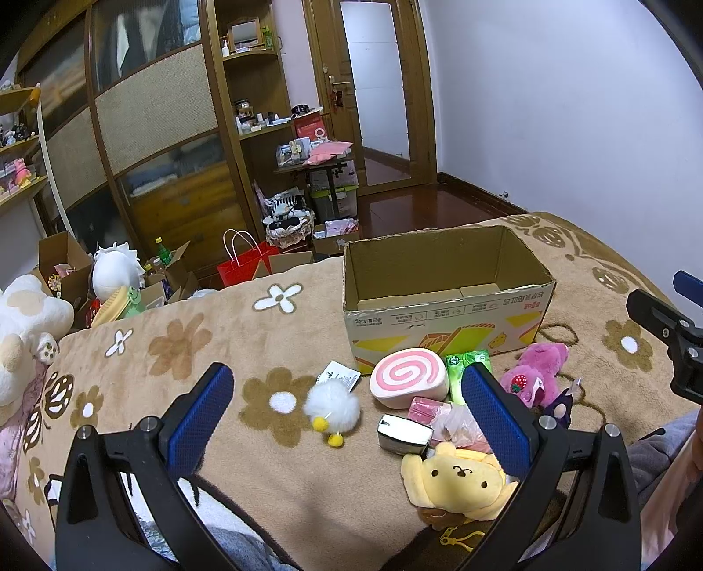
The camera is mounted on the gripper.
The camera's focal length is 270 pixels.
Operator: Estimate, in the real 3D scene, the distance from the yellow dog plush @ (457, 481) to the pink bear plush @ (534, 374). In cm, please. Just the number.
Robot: 13.6
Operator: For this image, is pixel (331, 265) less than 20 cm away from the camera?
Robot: No.
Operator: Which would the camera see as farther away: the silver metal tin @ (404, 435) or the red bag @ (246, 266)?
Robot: red bag
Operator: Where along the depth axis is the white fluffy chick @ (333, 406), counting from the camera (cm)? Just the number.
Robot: 25.0
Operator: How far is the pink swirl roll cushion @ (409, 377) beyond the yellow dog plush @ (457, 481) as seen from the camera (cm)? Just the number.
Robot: 8.9
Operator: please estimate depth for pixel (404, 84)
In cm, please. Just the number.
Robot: 161.7
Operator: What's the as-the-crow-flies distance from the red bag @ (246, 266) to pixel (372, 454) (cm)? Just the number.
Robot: 79.8
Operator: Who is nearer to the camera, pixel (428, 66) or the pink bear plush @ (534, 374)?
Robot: pink bear plush @ (534, 374)
